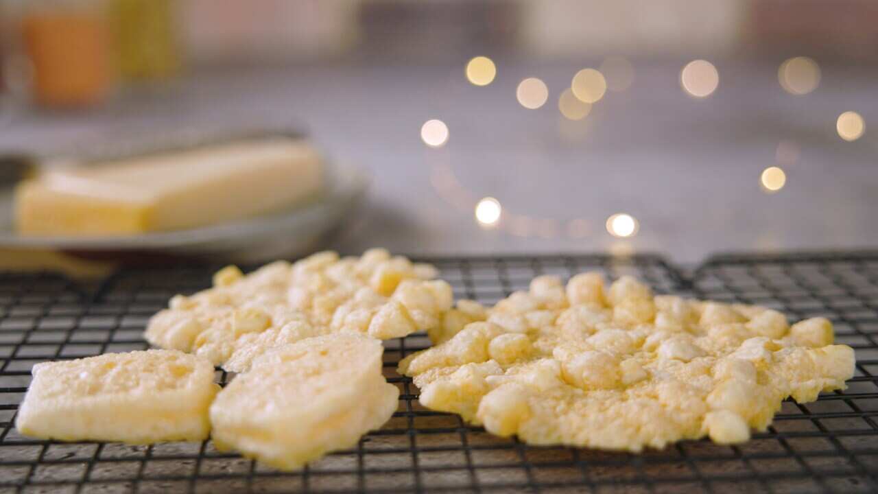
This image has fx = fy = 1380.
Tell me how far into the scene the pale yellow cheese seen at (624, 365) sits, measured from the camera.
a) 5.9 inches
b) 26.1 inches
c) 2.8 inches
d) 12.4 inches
d
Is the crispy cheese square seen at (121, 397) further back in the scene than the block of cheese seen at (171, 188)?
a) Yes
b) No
b
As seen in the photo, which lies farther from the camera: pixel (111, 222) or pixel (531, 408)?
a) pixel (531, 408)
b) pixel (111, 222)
b
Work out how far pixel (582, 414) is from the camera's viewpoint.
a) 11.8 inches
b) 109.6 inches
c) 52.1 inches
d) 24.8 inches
a
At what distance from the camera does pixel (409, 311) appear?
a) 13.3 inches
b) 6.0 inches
a
